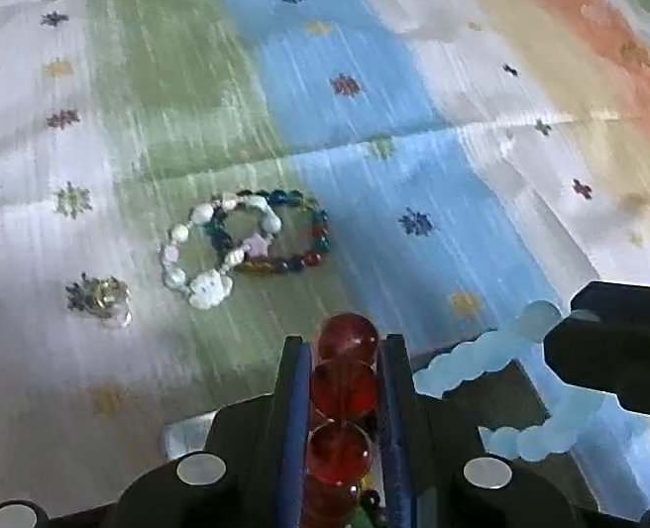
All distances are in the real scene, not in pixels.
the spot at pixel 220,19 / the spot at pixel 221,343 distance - 26 cm
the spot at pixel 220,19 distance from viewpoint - 43 cm
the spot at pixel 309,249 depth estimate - 33 cm
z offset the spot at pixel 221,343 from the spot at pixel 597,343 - 16 cm
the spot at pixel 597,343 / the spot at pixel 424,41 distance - 38 cm
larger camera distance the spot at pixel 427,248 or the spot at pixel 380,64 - the spot at pixel 380,64
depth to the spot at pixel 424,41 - 46 cm
